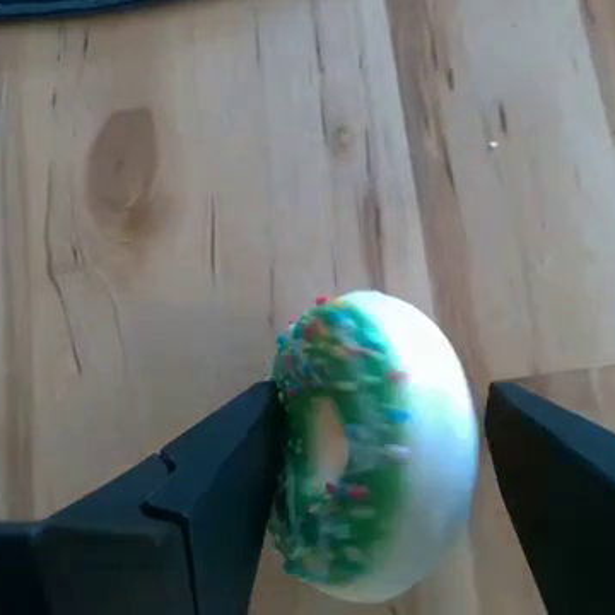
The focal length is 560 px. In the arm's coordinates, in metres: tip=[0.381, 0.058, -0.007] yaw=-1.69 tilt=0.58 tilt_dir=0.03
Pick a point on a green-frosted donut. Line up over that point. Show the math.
Green-frosted donut: pixel (373, 441)
Where the gripper would land: (393, 404)
Offset right in the image ≈ -0.003 m
Offset up in the image ≈ -0.006 m
Image right, in the arm's axes = (cos(yaw), sin(yaw)) = (cos(-1.69), sin(-1.69)) = (-0.119, -0.993)
Image up, in the arm's axes = (-sin(yaw), cos(yaw)) = (0.993, -0.119)
Move = offset right * image right + offset up * image up = -0.003 * (-0.119, -0.993) + (-0.006) * (0.993, -0.119) = (-0.006, 0.004) m
New position = tip + move = (0.381, 0.058) + (-0.006, 0.004) = (0.375, 0.062) m
Length of the move = sqrt((-0.006)^2 + 0.004^2) = 0.007 m
Lined up before moving (within 0.02 m)? 0.007 < 0.02, so yes
